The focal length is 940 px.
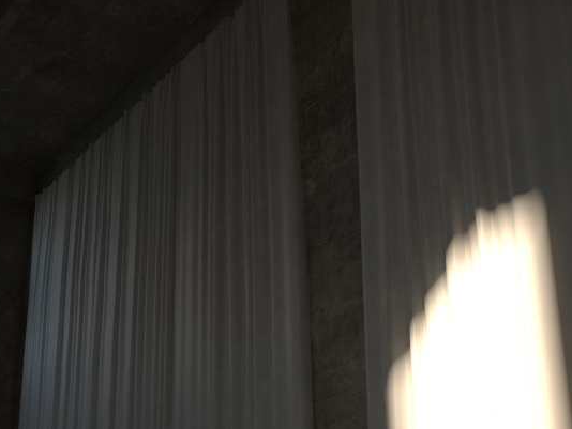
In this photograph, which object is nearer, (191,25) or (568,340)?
(568,340)

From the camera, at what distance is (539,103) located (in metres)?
7.72

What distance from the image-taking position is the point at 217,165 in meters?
11.7

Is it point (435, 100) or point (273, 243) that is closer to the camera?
point (435, 100)

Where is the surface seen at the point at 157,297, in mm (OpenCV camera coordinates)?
(-1673, 1092, 12196)

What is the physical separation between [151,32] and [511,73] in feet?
23.1

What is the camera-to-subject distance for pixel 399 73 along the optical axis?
9.18 meters

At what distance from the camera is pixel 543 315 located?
7160 mm

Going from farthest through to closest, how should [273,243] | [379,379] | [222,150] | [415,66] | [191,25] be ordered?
[191,25]
[222,150]
[273,243]
[415,66]
[379,379]

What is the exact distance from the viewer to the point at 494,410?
284 inches

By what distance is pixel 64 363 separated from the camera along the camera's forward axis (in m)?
14.3

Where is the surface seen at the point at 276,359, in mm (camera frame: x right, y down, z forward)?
(-93, 1506, 9680)

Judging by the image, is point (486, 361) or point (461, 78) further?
point (461, 78)

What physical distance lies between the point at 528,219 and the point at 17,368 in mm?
11391

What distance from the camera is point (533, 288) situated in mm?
7301

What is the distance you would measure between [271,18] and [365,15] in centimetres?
185

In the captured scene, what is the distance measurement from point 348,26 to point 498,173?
10.6 ft

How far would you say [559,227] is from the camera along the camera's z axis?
7262 mm

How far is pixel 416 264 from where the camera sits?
8.38m

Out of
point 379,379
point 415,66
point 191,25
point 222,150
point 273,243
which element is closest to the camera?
point 379,379

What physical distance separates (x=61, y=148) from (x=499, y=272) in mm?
10947

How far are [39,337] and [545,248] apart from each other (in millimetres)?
10241

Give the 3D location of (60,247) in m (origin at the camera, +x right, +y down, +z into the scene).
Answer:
(-3.77, 0.55, 15.50)
